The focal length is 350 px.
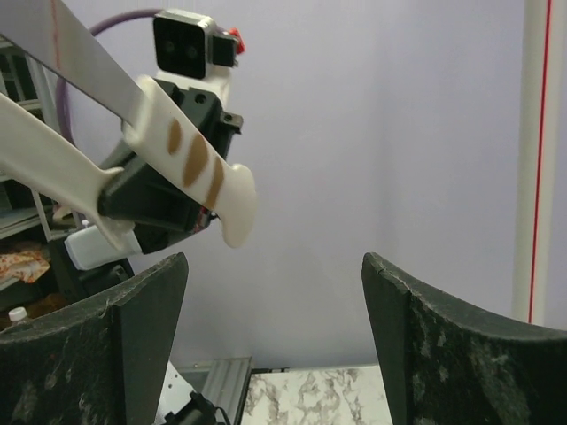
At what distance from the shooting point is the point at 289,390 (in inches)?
28.78

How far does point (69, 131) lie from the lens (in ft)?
2.25

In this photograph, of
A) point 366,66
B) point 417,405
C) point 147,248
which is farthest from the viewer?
point 366,66

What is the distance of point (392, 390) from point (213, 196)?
0.311 ft

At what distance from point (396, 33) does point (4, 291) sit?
9.119ft

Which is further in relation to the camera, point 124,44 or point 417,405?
point 124,44

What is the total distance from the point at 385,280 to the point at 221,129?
0.19m

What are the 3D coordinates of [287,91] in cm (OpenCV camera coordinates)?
(0.2, -23.6, 66.2)

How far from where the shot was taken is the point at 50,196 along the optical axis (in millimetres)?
130

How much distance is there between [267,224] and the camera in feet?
2.43

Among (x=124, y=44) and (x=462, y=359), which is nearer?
(x=462, y=359)

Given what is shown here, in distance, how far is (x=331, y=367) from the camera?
79.2 cm

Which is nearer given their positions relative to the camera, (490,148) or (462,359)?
(462,359)

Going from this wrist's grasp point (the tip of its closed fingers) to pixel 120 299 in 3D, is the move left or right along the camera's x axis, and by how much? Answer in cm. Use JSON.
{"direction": "left", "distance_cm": 4.0}

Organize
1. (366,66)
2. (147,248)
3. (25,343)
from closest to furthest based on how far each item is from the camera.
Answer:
(25,343), (147,248), (366,66)

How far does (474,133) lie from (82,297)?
730 millimetres

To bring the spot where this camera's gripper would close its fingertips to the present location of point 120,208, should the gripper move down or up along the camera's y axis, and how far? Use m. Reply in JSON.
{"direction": "up", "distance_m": 0.023}

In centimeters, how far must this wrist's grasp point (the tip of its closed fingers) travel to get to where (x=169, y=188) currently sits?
11.3

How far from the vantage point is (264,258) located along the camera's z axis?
76.2 centimetres

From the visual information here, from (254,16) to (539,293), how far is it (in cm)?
61.2

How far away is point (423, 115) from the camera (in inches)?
25.84

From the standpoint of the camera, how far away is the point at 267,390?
0.74 metres

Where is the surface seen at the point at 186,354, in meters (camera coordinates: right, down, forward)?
(-0.246, 0.344, 0.850)

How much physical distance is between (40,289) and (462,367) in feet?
9.51

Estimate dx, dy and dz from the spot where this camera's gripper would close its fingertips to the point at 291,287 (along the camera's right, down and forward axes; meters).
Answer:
(0.018, 0.142, 0.628)

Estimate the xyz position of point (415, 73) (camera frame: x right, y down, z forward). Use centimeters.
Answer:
(23.7, -26.2, 63.6)

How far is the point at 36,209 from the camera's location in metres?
2.37
